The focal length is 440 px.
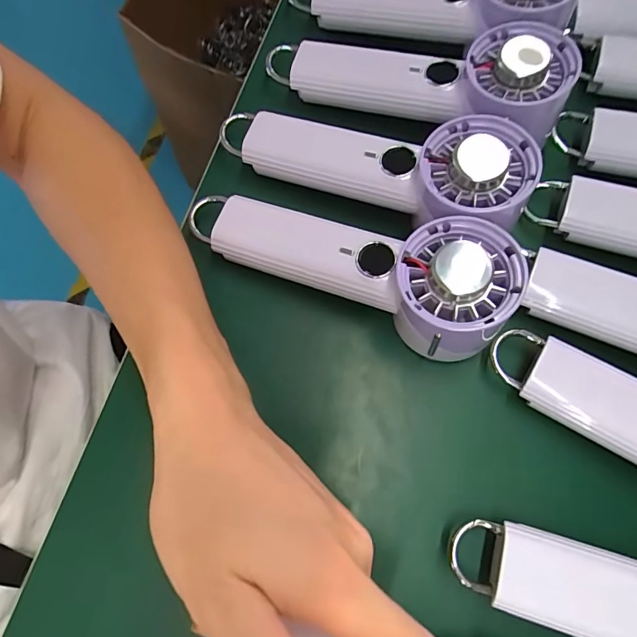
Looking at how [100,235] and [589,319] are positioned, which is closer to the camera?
[100,235]

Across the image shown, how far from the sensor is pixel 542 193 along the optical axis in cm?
29.8

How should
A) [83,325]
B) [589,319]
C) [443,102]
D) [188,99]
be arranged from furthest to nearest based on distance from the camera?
1. [188,99]
2. [83,325]
3. [443,102]
4. [589,319]

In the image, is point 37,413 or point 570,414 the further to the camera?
point 37,413

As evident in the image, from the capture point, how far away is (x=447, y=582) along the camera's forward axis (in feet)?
0.79

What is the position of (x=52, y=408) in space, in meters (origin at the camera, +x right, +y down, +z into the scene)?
(-0.203, 0.068, 0.335)

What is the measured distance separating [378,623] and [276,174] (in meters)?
0.24

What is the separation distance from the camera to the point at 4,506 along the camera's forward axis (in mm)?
306

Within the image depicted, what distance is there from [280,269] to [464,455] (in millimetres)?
154

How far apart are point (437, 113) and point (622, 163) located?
127 mm

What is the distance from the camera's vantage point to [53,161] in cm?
24.4

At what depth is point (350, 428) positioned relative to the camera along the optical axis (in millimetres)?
256

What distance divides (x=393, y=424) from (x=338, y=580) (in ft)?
0.40

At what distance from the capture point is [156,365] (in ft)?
0.62

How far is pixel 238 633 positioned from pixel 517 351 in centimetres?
22.4

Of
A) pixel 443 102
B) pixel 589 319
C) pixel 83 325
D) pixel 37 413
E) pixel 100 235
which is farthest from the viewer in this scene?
pixel 83 325

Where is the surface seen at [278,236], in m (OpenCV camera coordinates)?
(-0.024, -0.048, 0.260)

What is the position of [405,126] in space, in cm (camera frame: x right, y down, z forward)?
(5.9, -13.0, 29.8)

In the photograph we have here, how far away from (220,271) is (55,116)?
0.13m

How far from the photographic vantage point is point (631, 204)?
0.27 metres

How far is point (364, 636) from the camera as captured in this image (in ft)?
0.48

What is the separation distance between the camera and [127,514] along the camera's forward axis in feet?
0.84
